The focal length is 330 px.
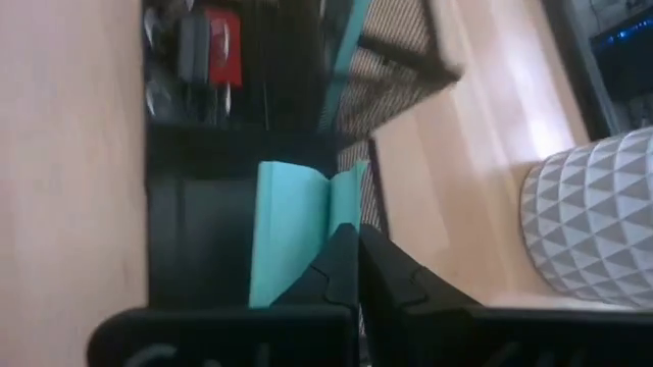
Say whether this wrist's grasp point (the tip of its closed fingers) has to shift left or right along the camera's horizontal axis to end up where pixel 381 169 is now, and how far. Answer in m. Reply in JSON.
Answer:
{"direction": "right", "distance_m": 0.027}

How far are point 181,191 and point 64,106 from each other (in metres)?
0.066

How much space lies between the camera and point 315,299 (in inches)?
2.23

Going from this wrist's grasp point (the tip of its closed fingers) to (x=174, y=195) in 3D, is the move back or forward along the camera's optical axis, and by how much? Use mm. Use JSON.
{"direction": "forward", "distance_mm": 57}

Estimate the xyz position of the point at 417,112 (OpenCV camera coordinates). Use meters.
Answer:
(0.071, -0.054, 0.253)

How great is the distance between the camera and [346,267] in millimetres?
68

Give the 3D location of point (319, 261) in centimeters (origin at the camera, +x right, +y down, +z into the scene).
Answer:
(-0.1, 1.7, 7.2)

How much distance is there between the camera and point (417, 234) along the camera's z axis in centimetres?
22.9

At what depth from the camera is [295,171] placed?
0.367 ft

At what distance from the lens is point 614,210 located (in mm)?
216

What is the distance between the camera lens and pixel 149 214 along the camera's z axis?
160 mm

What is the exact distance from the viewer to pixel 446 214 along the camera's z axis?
24.4 centimetres

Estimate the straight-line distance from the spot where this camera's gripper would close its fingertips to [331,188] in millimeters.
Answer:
21

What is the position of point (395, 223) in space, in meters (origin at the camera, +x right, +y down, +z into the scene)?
(0.047, 0.028, 0.223)

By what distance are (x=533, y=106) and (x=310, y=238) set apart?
1.022 feet

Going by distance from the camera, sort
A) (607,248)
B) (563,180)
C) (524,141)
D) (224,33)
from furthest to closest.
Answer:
(524,141)
(563,180)
(607,248)
(224,33)

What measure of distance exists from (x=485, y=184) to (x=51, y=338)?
28.6 centimetres

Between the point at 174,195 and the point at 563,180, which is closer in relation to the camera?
the point at 174,195

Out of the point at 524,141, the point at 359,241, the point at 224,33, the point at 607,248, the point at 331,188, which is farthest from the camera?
the point at 524,141

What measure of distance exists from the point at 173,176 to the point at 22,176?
0.199ft

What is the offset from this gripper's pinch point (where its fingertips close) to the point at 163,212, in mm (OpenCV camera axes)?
(-91, -4, 53)

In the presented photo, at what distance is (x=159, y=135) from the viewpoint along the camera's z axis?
16.7cm

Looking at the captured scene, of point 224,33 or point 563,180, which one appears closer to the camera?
point 224,33

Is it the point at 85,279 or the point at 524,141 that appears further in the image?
the point at 524,141

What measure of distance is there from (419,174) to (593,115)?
0.849ft

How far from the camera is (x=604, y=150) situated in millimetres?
242

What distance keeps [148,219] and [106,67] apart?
3.20 inches
